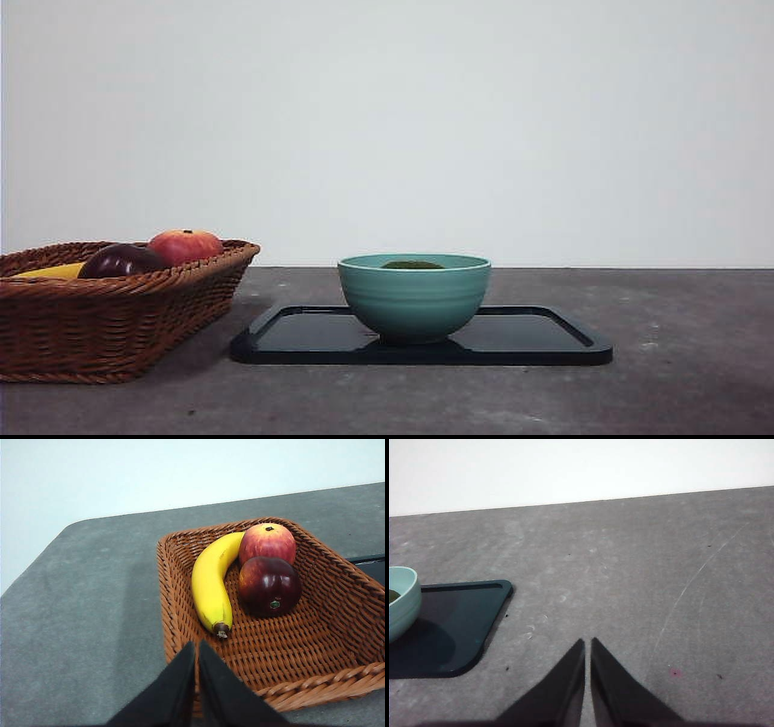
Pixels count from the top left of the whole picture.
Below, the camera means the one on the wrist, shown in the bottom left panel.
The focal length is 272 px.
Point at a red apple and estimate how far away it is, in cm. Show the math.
Pixel: (267, 542)
Endpoints: (241, 544), (295, 543)
Span in the image = sqrt((295 - 241)**2 + (544 - 543)**2) = 54 px
Physical span ~ 6.4 cm
Depth = focal length * physical span / span in the image = 272 * 6.4 / 54 = 32.2 cm
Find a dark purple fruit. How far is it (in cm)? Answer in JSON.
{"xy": [269, 585], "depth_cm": 27.1}
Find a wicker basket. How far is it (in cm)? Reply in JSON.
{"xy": [338, 619], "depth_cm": 27.2}
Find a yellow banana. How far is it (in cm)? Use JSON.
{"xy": [211, 583], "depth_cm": 29.2}
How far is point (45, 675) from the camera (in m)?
0.271
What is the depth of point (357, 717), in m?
0.209
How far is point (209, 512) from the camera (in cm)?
65.2
